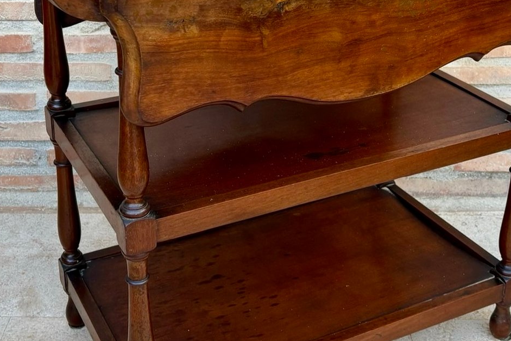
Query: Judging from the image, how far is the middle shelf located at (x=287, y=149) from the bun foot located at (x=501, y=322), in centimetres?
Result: 49 centimetres.
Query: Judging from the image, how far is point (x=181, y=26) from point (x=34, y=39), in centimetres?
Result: 77 centimetres.
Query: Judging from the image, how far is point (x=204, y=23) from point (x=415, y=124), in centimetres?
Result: 46 centimetres.
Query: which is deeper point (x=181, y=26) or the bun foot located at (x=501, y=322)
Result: The bun foot located at (x=501, y=322).
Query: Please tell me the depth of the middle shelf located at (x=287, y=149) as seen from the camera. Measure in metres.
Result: 1.74 metres.
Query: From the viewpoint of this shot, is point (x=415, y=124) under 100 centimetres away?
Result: No.
